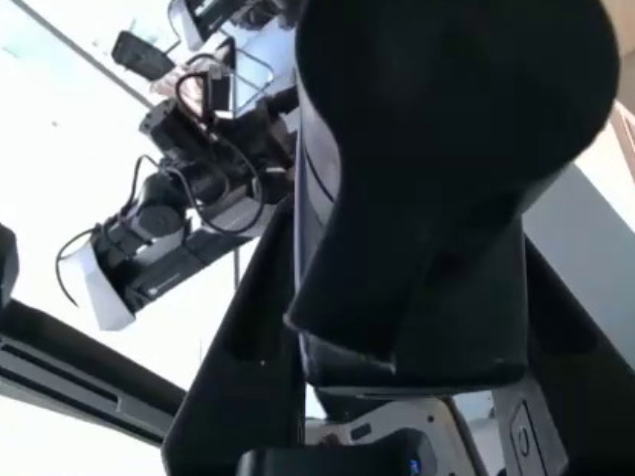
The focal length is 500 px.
What is the distance between point (612,266) and point (80,22), measured point to point? Answer in metres. Just the number.
3.48
Is it point (628,261) or point (98,23) that's farther from the camera?
point (98,23)
How far back from point (612,266) is point (547,209) along the optical axis? Answer in metres. Just the number.
0.23
Estimate depth: point (80,22). Answer in metres. Just the number.
3.36
What is the Euclidean distance between point (98,23) and point (628,261)? Answer in metres. Just the number.
3.45
